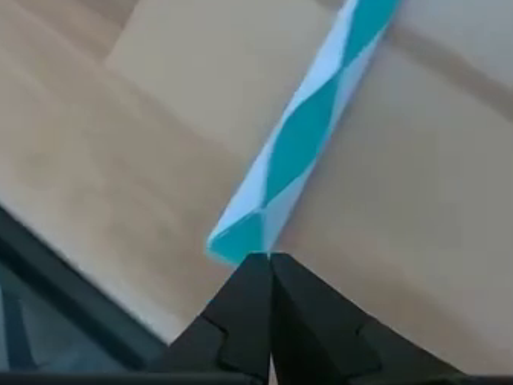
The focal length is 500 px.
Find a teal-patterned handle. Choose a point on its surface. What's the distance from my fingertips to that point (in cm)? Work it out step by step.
Where the fingertips would meet: at (268, 270), depth: about 10.9 cm
Teal-patterned handle: at (246, 229), depth: about 11.9 cm
Ahead = object depth - fingertip depth = 11.9 - 10.9 = 1.0 cm
Right of the fingertips: about -0.4 cm
Down from the fingertips: about -0.8 cm
Total distance = sqrt(ahead^2 + right^2 + down^2) = sqrt(1.0^2 + (-0.4)^2 + (-0.8)^2) = 1.3 cm
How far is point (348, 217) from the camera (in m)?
0.125
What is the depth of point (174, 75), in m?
0.134
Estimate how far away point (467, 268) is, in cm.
11.8
